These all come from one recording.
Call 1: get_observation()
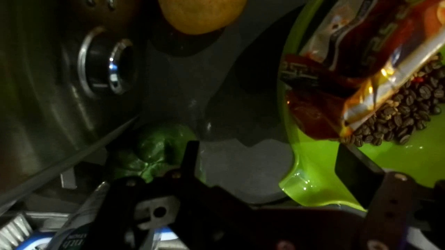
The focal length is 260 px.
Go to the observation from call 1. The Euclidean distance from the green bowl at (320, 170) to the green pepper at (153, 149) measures 136 millimeters.
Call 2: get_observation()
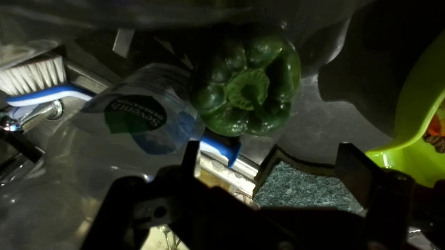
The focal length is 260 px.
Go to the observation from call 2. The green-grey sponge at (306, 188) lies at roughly 284 millimeters from the camera.
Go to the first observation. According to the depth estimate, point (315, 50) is 124 millimeters from the camera.
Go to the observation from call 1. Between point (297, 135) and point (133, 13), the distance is 150 millimeters.
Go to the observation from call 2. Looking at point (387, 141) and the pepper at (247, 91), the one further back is point (387, 141).
